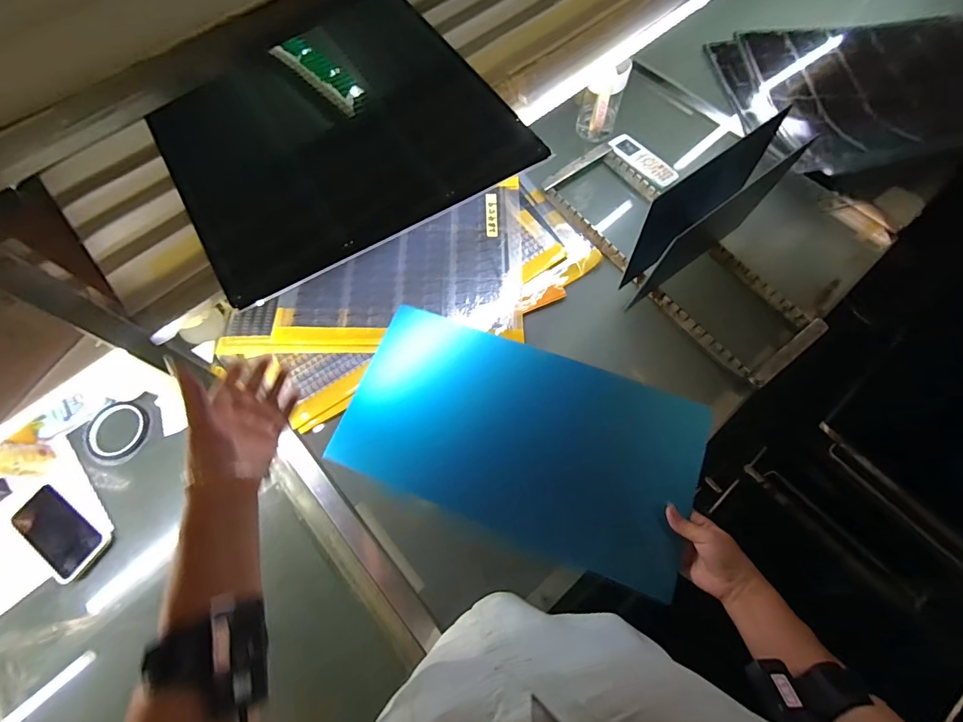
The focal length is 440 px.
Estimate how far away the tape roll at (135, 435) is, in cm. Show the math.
Opposite edges: (86, 431), (148, 431)
Physical size ≈ 10.2 cm
Apparent size = 148 - 86 = 62 px
Distance = focal length * physical size / apparent size = 440 * 10.2 / 62 = 72.4 cm
